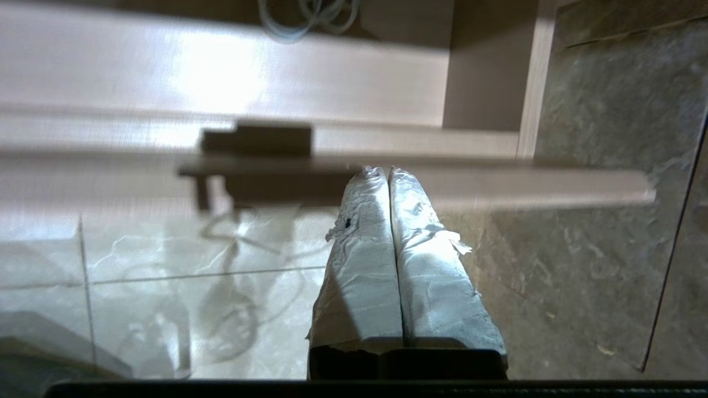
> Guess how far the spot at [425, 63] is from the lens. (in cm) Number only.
35.8
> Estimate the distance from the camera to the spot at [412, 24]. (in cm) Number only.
35.1
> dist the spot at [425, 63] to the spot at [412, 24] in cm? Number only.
4.0
